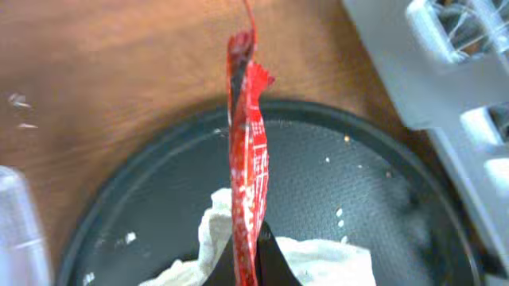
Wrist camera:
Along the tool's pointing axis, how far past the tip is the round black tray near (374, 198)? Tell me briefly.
About 4.7 in.
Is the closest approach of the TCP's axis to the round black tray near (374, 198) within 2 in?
No
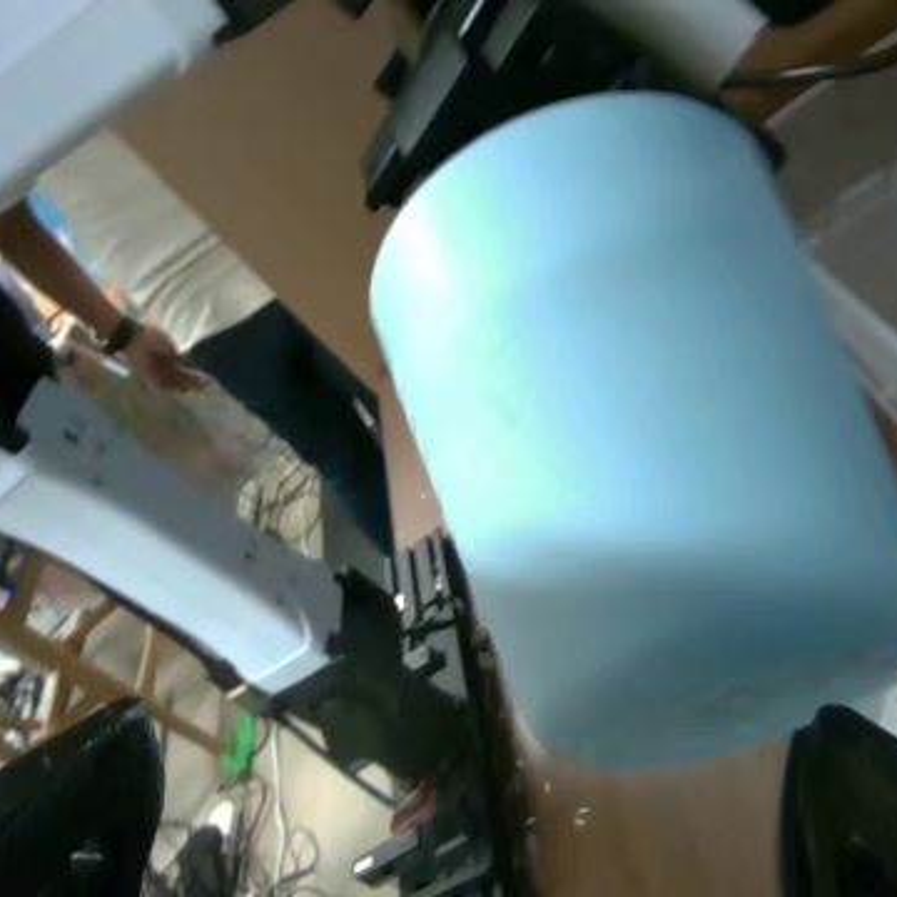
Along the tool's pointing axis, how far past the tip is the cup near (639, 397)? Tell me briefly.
About 1.2 in.
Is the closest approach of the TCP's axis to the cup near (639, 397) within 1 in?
No
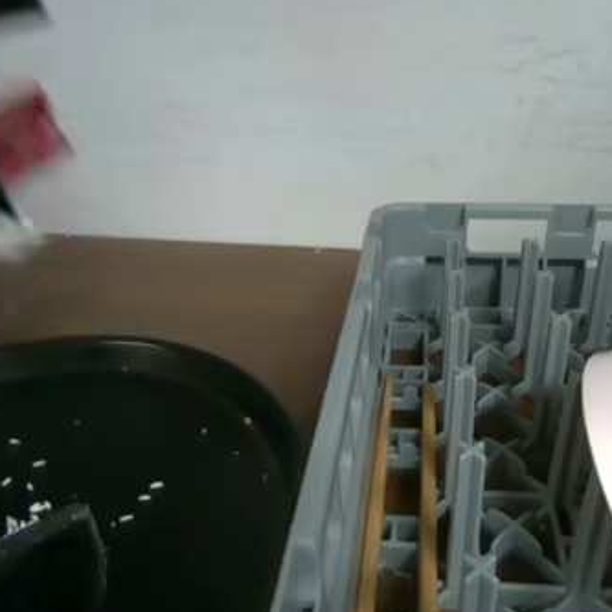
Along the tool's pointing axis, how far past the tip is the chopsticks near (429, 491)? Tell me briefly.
About 7.2 in.
